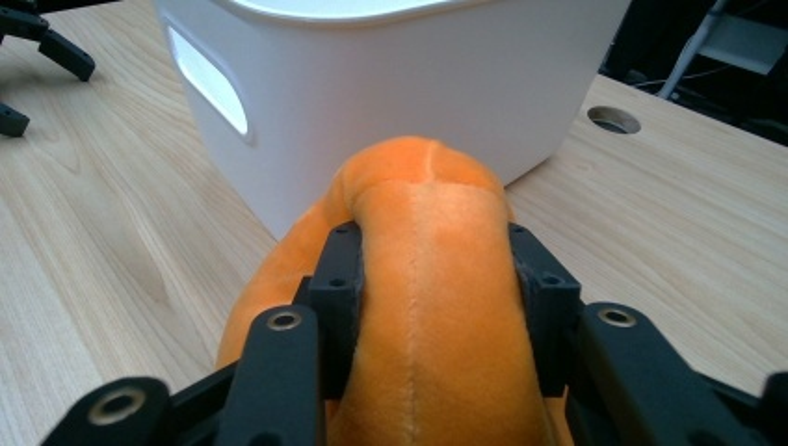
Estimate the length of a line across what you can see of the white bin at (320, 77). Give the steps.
Real size ≈ 24.6 cm
Edge pixels: (196, 118), (571, 118)
Size in pixels = 571 - 196 = 375 px
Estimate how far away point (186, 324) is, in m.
0.209
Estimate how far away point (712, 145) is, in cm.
36.3
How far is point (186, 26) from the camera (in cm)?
17.2
